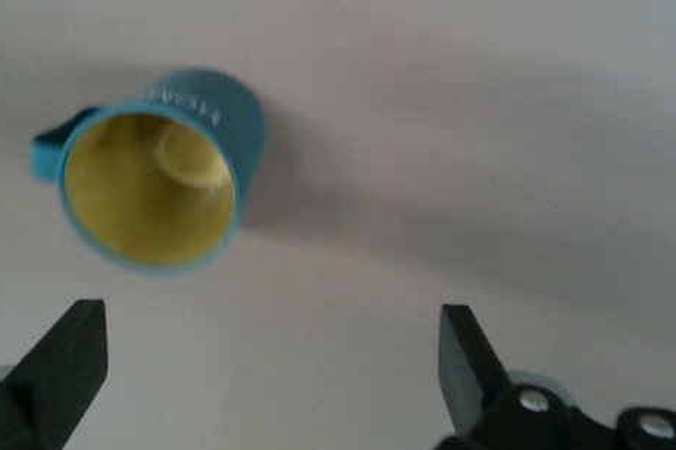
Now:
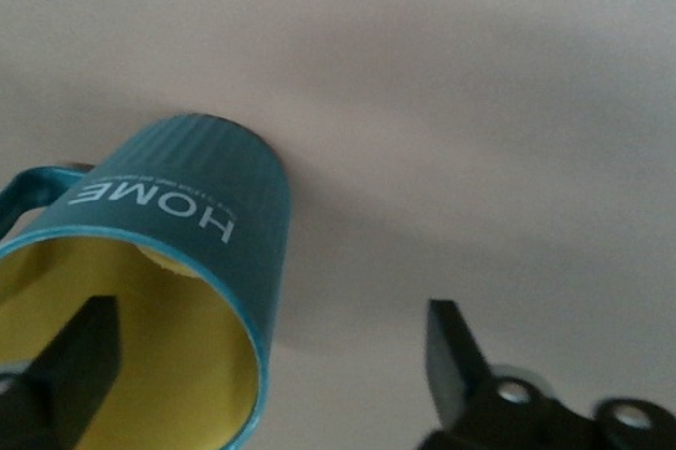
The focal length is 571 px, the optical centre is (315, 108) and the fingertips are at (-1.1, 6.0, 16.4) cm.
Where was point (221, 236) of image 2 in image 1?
[211, 122]
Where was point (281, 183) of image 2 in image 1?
[256, 113]
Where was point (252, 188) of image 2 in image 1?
[233, 107]
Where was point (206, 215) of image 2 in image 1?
[202, 108]
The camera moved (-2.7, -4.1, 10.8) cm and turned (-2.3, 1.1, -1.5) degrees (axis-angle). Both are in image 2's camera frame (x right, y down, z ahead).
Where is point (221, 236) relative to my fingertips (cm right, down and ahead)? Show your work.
In image 1: (211, 122)
Lens distortion: small
Corrected for the turn = (211, 122) rotated by (2.3, -1.1, 1.5) degrees = (200, 96)
Shift in y = 96 - 236 = -140 px
Pixels from centre = 96 - 108 = -12 px
Depth = (focal length * move down - pixels from centre * move ahead) / shift = (571 * (-4.1) - (-12) * 10.8) / (-140) = (-2341.1 - (-129.6)) / (-140) = -2211.5 / (-140) = 15.8 cm
Right of the camera = (x - centre x) * depth / focal length = (221 - 315) * 15.8 / 571 = -2.6 cm
Down from the camera = (y - centre y) * depth / focal length = (236 - 108) * 15.8 / 571 = 3.5 cm
From the fingertips = (right, down, depth) - fingertips = (-2.6, 3.5, 15.8) - (-1.1, 6.0, 16.4) = (-1.5, -2.5, -0.6) cm
Is that point where the fingertips would close? no
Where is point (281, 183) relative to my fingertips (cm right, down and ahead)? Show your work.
In image 1: (256, 113)
Lens distortion: small
Corrected for the turn = (256, 113) rotated by (2.3, -1.1, 1.5) degrees = (245, 88)
Shift in y = 88 - 183 = -95 px
Pixels from centre = 88 - 108 = -20 px
Depth = (focal length * move down - pixels from centre * move ahead) / shift = (571 * (-4.1) - (-20) * 10.8) / (-95) = (-2341.1 - (-216)) / (-95) = -2125.1 / (-95) = 22.4 cm
Right of the camera = (x - centre x) * depth / focal length = (281 - 315) * 22.4 / 571 = -1.3 cm
Down from the camera = (y - centre y) * depth / focal length = (183 - 108) * 22.4 / 571 = 2.9 cm
From the fingertips = (right, down, depth) - fingertips = (-1.3, 2.9, 22.4) - (-1.1, 6.0, 16.4) = (-0.2, -3.1, 6.0) cm
Is that point where the fingertips would close? no
